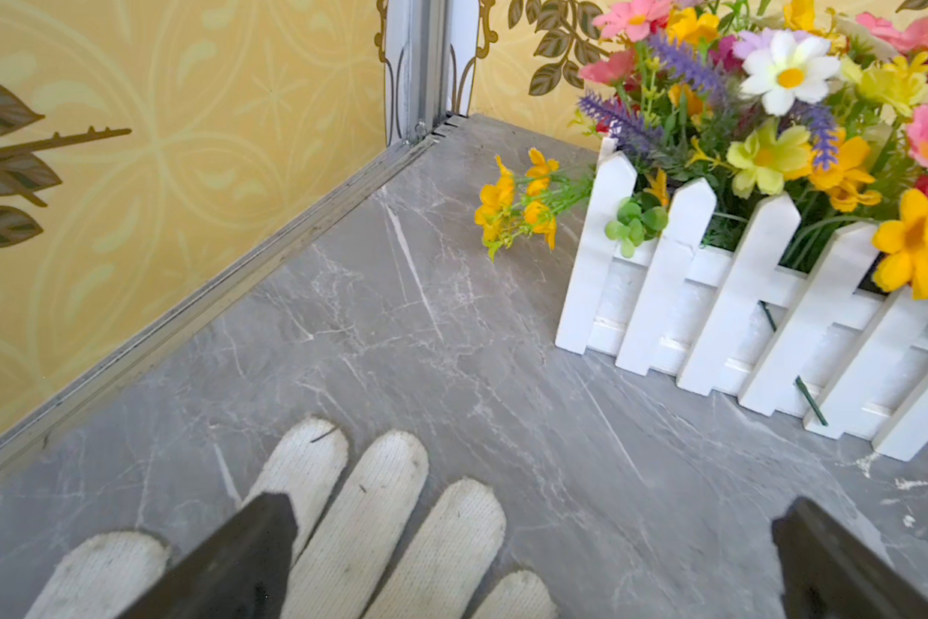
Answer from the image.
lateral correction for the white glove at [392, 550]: left
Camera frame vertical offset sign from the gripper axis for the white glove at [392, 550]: down
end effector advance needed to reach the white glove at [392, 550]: 2.4in
